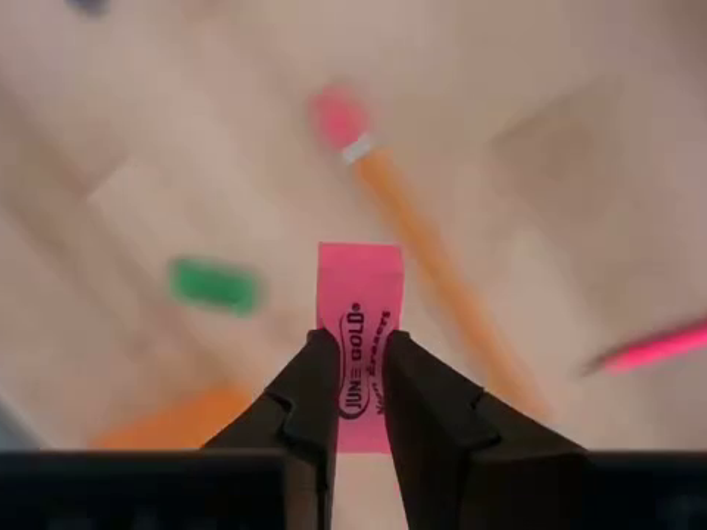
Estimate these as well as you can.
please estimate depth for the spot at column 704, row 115 approx. 6.8 inches
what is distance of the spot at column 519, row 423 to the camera approx. 2.7 inches
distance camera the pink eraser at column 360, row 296 approx. 4.0 inches
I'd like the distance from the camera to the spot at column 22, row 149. approx. 9.0 inches
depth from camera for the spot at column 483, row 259 approx. 8.2 inches
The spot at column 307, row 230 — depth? approx. 8.5 inches
